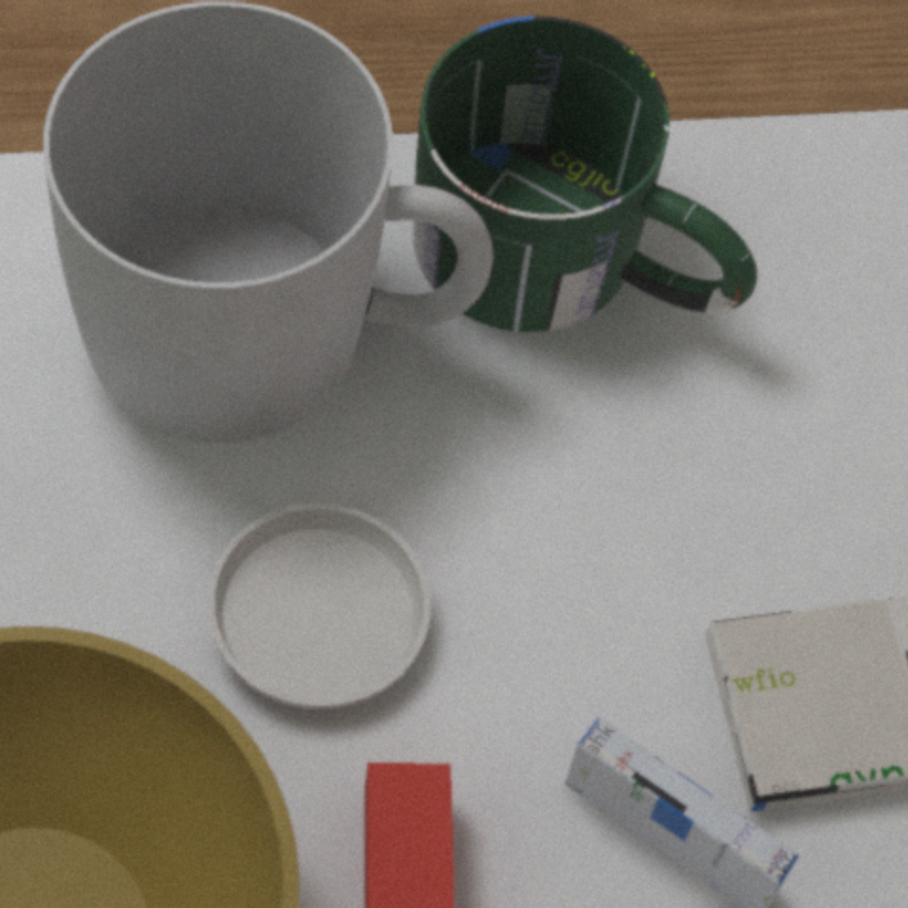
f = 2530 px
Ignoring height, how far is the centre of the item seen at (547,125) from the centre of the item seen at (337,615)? 147 millimetres
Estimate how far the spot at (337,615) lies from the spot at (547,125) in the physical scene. 179 millimetres
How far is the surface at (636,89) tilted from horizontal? 90 degrees
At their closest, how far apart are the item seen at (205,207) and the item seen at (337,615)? 28 millimetres
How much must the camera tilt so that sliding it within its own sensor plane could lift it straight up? 61 degrees
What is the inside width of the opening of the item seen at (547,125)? 70 millimetres
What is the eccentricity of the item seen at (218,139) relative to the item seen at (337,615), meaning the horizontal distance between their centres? 104 millimetres
